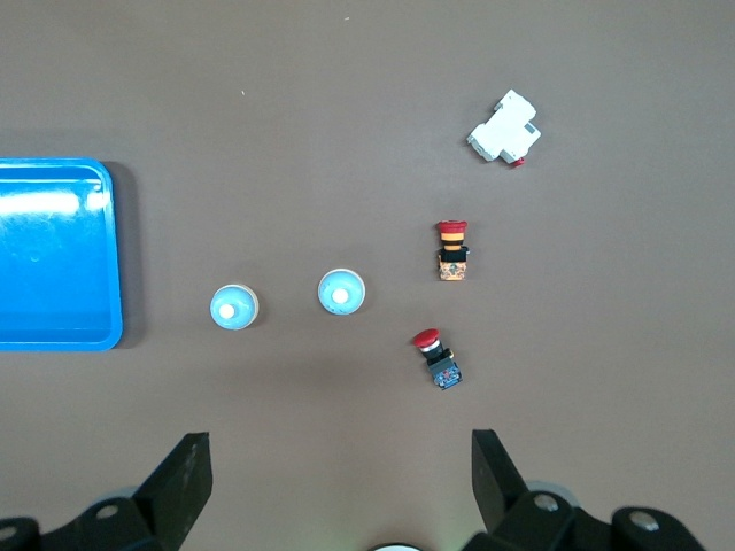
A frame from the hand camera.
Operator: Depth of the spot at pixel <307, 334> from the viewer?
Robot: Approximately 0.630 m.
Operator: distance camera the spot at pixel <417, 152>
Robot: The depth is 0.593 m.
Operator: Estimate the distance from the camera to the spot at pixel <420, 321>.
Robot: Estimated at 0.621 m.
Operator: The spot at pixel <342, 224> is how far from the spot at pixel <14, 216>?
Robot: Approximately 0.466 m.
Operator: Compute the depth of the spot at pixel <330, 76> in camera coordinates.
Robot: I'd say 0.586 m.
